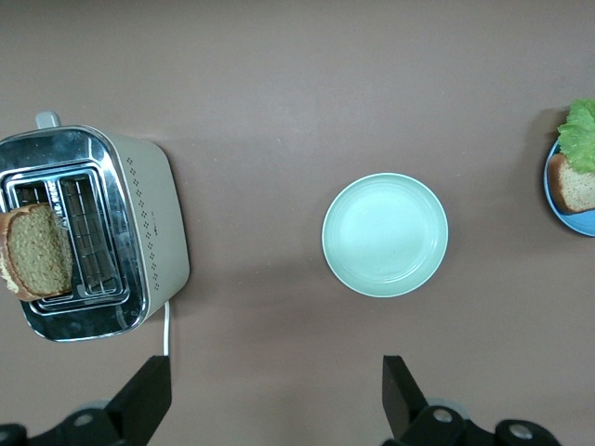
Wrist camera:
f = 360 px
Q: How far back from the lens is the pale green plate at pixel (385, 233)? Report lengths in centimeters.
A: Maybe 58.5 cm.
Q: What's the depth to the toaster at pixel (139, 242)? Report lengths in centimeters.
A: Roughly 42.1 cm.
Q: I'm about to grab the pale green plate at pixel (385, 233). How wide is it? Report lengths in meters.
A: Close to 0.200 m.
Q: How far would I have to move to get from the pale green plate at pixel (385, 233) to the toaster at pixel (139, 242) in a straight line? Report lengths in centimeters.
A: approx 36.5 cm
